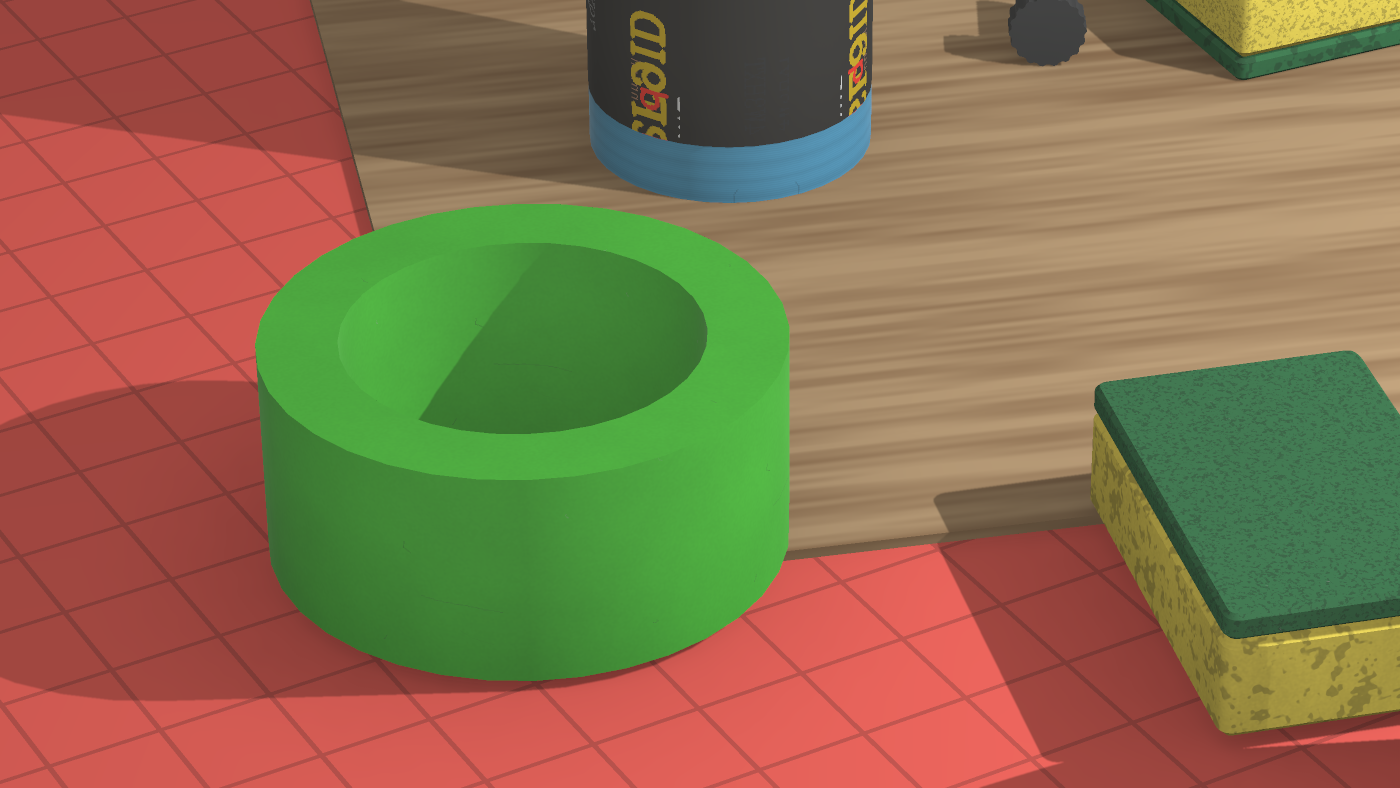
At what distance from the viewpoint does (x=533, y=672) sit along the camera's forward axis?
3.098ft

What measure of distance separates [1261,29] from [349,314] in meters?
0.284

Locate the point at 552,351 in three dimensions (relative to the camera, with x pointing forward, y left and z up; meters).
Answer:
(1.013, 0.032, 0.009)

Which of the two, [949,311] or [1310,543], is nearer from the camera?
[1310,543]

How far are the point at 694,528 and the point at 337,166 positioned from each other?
224 millimetres

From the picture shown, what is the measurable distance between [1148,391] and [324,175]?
24.1cm

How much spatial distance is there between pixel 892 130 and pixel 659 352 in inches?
6.32

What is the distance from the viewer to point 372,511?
934 millimetres

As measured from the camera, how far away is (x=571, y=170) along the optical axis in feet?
3.688

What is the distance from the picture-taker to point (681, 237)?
1.000 m

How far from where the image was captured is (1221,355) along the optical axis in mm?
1049

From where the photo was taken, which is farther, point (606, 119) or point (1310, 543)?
point (606, 119)

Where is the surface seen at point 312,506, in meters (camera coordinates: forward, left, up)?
(0.946, 0.078, -0.023)

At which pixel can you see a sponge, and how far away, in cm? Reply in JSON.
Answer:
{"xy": [1262, 531], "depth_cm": 93.5}

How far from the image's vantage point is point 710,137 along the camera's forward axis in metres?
1.101

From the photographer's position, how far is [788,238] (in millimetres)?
1095

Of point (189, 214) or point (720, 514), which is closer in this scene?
point (720, 514)

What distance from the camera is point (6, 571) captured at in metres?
0.985
